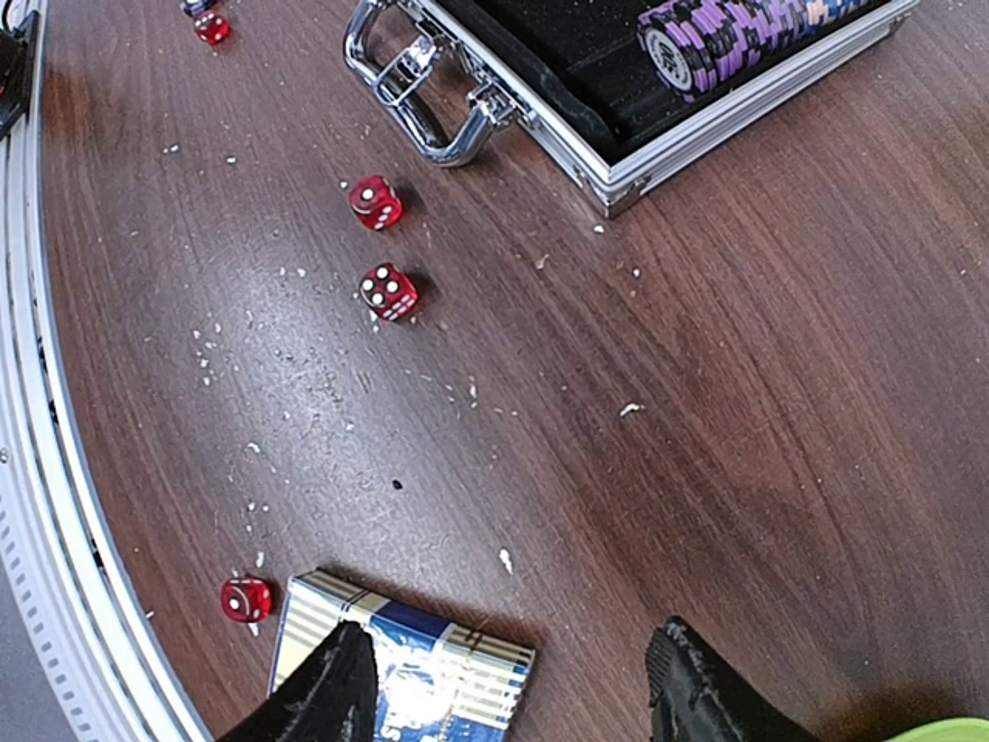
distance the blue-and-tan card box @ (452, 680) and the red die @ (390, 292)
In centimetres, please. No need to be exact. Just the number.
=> 14
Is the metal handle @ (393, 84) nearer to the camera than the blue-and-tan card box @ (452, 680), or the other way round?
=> blue-and-tan card box
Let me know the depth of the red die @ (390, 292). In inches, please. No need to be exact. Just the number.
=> 7
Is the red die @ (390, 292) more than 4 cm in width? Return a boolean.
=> false
